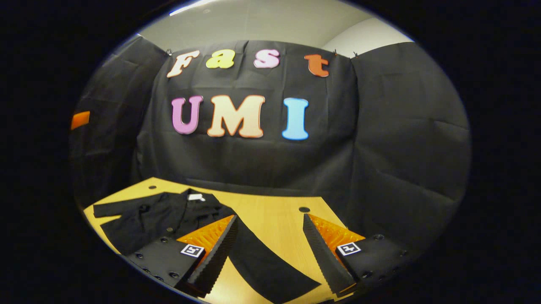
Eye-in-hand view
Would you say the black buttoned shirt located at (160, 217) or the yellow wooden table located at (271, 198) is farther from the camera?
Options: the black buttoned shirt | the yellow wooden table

the yellow wooden table

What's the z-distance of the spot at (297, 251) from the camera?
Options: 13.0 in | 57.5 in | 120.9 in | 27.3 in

13.0 in

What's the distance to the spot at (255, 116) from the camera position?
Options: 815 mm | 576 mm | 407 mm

815 mm

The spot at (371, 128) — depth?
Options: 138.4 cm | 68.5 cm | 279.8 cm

68.5 cm

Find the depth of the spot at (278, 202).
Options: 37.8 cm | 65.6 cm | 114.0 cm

65.6 cm

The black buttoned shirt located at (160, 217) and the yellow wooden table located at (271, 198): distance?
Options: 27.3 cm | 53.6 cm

53.6 cm

